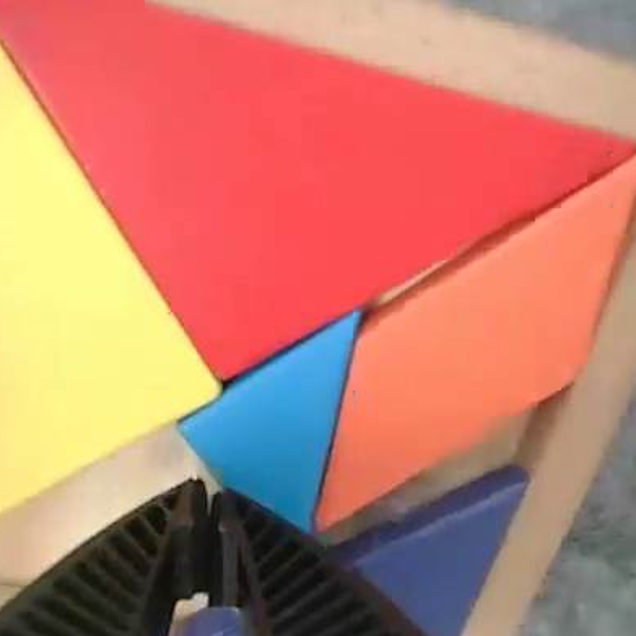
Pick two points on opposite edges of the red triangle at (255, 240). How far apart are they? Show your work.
Real span: about 5.1 cm
Edges: (217, 374), (312, 48)
Span in pixels = sqrt((312 - 217)^2 + (374 - 48)^2) = 340 px
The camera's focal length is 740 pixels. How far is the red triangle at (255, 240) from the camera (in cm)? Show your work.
Distance from the camera = focal length * real span / span in pixels = 740 * 5.1 / 340 = 11.1 cm
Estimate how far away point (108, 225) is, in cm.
11.3
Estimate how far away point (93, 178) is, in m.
0.111
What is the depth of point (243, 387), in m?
0.121
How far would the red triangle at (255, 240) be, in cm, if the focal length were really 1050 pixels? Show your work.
Distance from the camera = focal length * real span / span in pixels = 1050 * 5.1 / 340 = 15.8 cm
